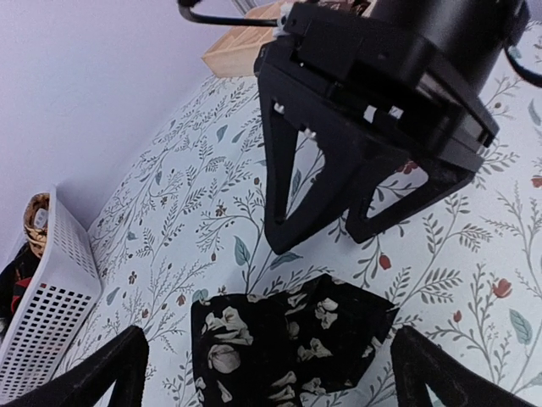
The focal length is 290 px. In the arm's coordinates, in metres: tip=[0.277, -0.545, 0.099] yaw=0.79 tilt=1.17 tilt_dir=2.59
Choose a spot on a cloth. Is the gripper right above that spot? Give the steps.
Cloth: at (311, 338)
Going straight down, the gripper lands at: (336, 362)
Error right in the image ~ -0.015 m
Error up in the image ~ 0.016 m
Image right, in the arm's axes = (cos(yaw), sin(yaw)) = (cos(0.79), sin(0.79)) = (0.704, 0.710)
Image up, in the arm's axes = (-sin(yaw), cos(yaw)) = (-0.710, 0.704)
Move = error right * image right + error up * image up = -0.015 * (0.704, 0.710) + 0.016 * (-0.710, 0.704) = (-0.022, 0.001) m
New position = tip + move = (0.277, -0.545) + (-0.022, 0.001) = (0.255, -0.544) m
Distance to move = sqrt((-0.022)**2 + 0.001**2) = 0.022 m
Lined up (within 0.02 m)? 0.022 >= 0.02, so no
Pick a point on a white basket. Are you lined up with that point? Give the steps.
White basket: at (61, 296)
Going straight down, the gripper lands at: (336, 362)
Error right in the image ~ -0.304 m
Error up in the image ~ 0.060 m
Image right, in the arm's axes = (cos(yaw), sin(yaw)) = (cos(0.79), sin(0.79)) = (0.704, 0.710)
Image up, in the arm's axes = (-sin(yaw), cos(yaw)) = (-0.710, 0.704)
Move = error right * image right + error up * image up = -0.304 * (0.704, 0.710) + 0.060 * (-0.710, 0.704) = (-0.257, -0.174) m
New position = tip + move = (0.277, -0.545) + (-0.257, -0.174) = (0.020, -0.719) m
Distance to move = sqrt((-0.257)**2 + (-0.174)**2) = 0.310 m
Lined up (within 0.02 m)? 0.310 >= 0.02, so no
